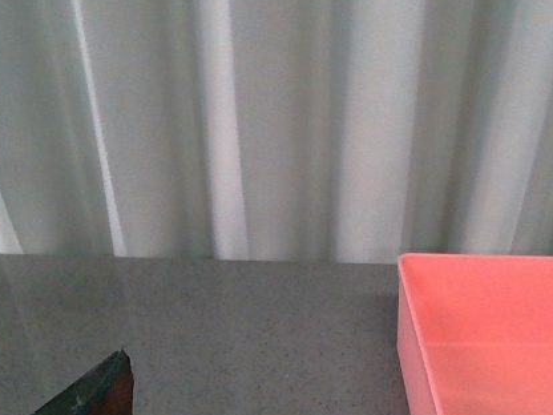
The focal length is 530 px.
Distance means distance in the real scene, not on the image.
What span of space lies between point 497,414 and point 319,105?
385 millimetres

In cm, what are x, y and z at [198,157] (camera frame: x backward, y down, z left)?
(-67.9, -6.2, 9.7)

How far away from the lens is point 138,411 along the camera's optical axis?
471 mm

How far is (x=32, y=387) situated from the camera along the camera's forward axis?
1.648 feet

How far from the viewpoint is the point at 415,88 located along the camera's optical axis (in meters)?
0.592

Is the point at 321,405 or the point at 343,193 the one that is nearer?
the point at 321,405

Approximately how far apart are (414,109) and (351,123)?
73 mm

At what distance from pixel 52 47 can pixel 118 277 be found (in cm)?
28.4

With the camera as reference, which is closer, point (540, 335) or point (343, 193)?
point (540, 335)

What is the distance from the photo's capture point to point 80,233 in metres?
0.748

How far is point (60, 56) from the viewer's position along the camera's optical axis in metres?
0.635

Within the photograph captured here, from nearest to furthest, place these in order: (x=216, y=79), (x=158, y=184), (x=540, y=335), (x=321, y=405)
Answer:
(x=321, y=405) → (x=540, y=335) → (x=216, y=79) → (x=158, y=184)

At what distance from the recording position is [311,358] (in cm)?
52.8

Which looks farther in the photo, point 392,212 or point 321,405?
point 392,212

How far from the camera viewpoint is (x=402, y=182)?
644 millimetres

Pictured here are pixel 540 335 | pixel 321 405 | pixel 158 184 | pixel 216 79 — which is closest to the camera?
pixel 321 405

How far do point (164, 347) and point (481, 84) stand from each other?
1.512 feet

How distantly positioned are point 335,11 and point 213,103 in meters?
0.168

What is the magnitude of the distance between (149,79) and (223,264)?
9.77 inches

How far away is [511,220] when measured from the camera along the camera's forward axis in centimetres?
65.3

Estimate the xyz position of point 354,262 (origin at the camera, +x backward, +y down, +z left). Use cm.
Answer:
(-71.1, 7.5, -10.5)

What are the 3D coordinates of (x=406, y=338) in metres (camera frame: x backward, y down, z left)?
(-0.459, 0.116, -0.115)

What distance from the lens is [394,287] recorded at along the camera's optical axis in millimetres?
645
